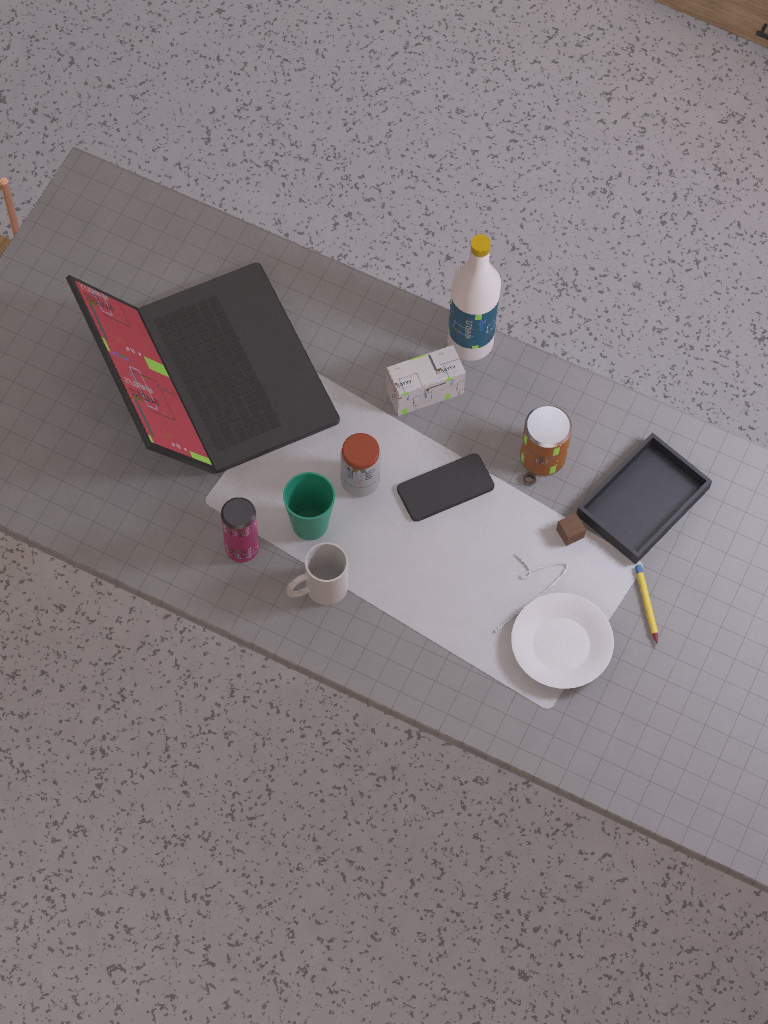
Say whether the point at column 165, row 343 is located less than 1 metre from the camera that shot this.
(A) No (B) Yes

A

Tell me the distance between the cube seen at column 571, row 529 and the mug seen at column 323, row 574.
(A) 0.3 metres (B) 0.4 metres

B

What distance separates the can seen at column 240, row 529 from the camera?
(A) 7.0 metres (B) 3.3 metres (C) 1.6 metres (D) 14.8 metres

B

Work out how far the can seen at column 240, row 529 is from the cup seen at column 309, row 504.
(A) 0.2 metres (B) 0.1 metres

A

Which is closest to the camera between the cube seen at column 571, row 529 and the point at column 232, row 85?
(A) the point at column 232, row 85 (B) the cube seen at column 571, row 529

B

Which one is closer up, the point at column 629, row 720 or the point at column 372, row 125?
(A) the point at column 629, row 720 (B) the point at column 372, row 125

A

I'd like the distance from the camera to the cup seen at column 309, row 504.
(A) 1.4 metres (B) 3.4 metres (C) 2.2 metres

B

Please tell me the depth of the mug seen at column 323, row 574 as seen from the camera.
(A) 2.0 metres (B) 3.4 metres

B

